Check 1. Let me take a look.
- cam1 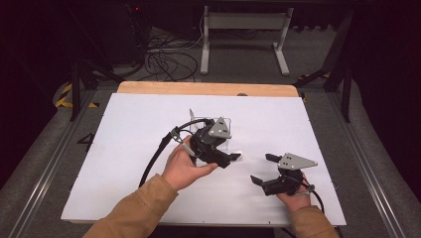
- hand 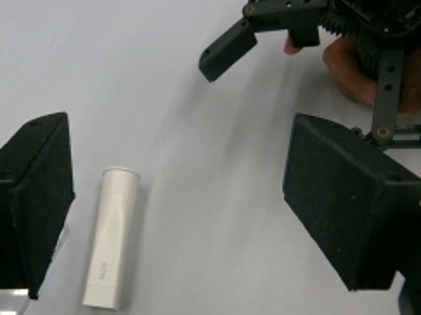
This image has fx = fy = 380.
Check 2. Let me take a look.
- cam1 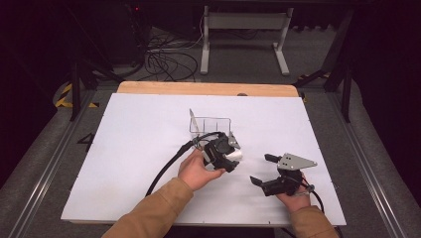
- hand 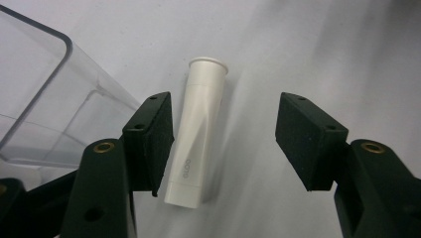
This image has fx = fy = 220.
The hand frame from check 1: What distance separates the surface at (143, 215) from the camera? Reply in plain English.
The camera is 25.8 cm from the surface at (143, 215).

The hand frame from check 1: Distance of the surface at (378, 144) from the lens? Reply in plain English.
20.0 cm or so.

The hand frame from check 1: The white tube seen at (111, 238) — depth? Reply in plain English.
Somewhere near 22.7 cm.

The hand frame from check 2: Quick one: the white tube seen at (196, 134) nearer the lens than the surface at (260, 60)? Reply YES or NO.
YES

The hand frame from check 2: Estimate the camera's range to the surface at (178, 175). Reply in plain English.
The surface at (178, 175) sits about 12.2 cm away.

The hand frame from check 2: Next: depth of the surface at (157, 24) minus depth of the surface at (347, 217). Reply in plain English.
Looks like 11.5 cm.

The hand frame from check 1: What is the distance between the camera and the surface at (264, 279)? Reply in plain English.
Estimated at 24.3 cm.

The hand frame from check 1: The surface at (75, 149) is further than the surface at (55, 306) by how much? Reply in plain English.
The gap is 5.5 cm.

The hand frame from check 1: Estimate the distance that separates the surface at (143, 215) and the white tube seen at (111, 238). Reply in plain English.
Estimated: 3.5 cm.

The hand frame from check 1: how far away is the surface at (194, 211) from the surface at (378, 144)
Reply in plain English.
They're about 12.0 cm apart.

